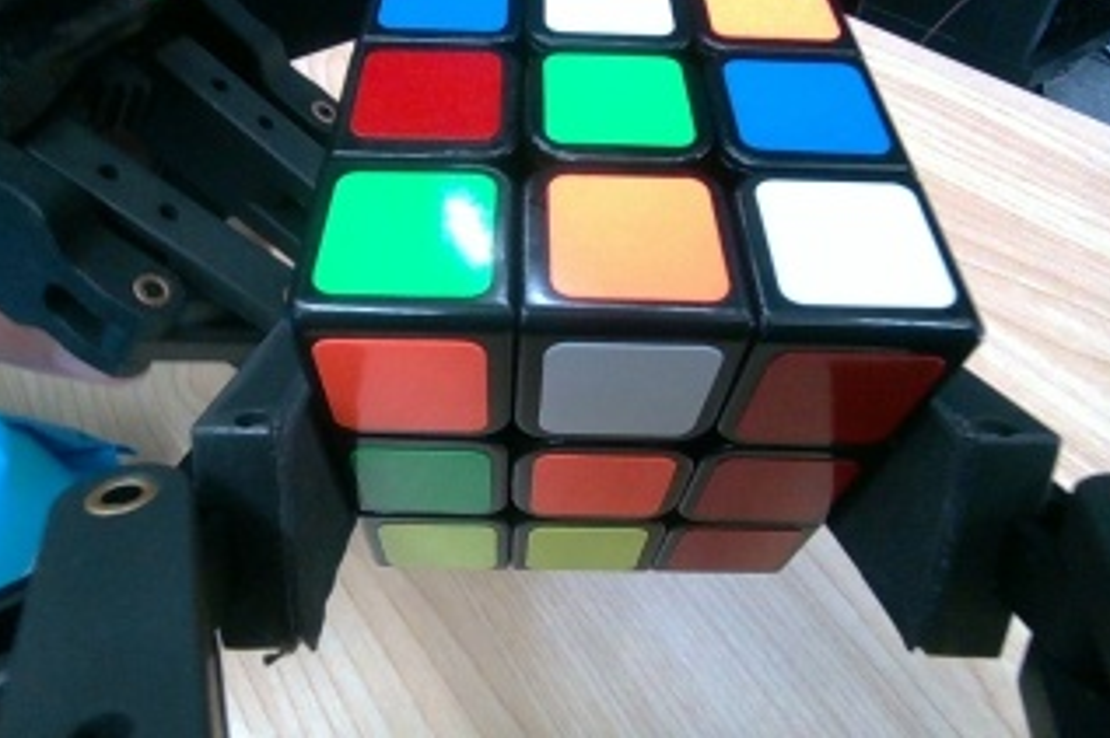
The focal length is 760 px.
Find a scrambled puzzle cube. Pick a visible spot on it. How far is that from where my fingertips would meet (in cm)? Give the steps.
Where the fingertips would meet: at (566, 375), depth: about 11.2 cm
Scrambled puzzle cube: at (632, 229), depth: about 5.9 cm
Forward = object depth - fingertip depth = 5.9 - 11.2 = -5.3 cm
Right of the fingertips: about 0.1 cm
Down from the fingertips: about -1.5 cm
Straight-line distance = sqrt(forward^2 + right^2 + down^2) = sqrt((-5.3)^2 + 0.1^2 + (-1.5)^2) = 5.5 cm
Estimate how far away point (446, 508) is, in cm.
7.7
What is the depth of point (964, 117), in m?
0.342
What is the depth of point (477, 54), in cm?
7.3
